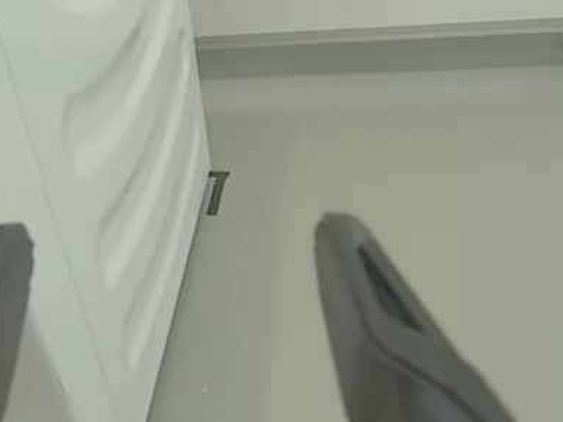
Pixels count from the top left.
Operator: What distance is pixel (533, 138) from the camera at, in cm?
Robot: 88.1 centimetres
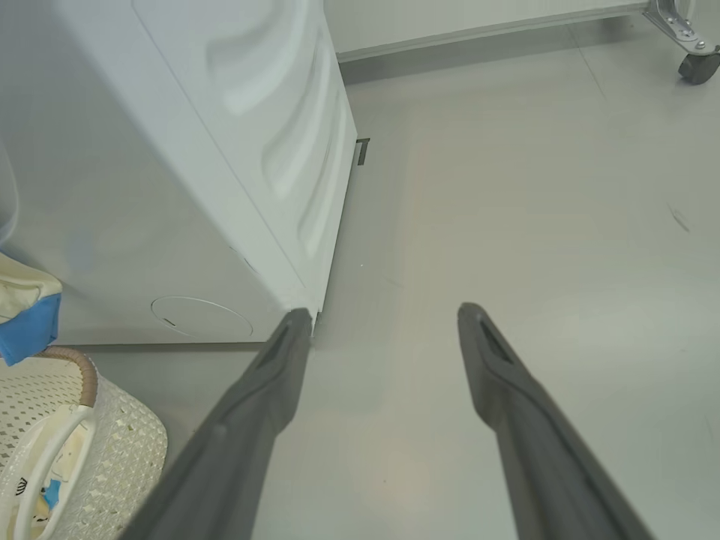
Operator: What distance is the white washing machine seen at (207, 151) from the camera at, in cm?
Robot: 27.8 centimetres
